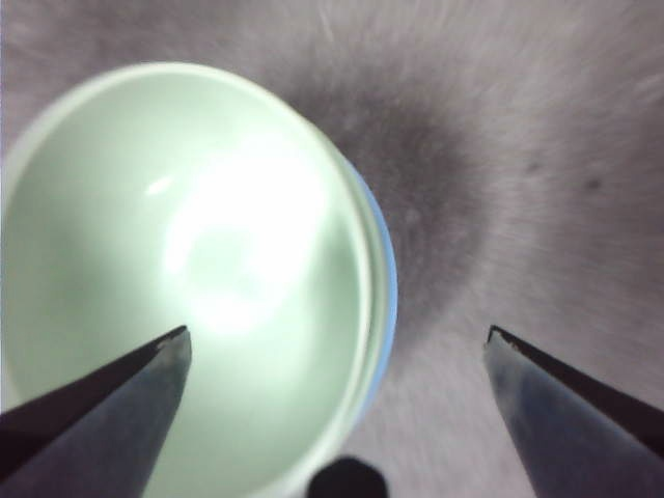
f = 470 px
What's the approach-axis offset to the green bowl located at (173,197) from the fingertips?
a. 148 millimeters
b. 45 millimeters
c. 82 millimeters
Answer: c.
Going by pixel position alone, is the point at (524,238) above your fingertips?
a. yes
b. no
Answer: a.
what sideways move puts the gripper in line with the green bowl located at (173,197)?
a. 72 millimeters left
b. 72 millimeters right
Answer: a.
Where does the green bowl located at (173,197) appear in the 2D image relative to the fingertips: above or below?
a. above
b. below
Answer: a.
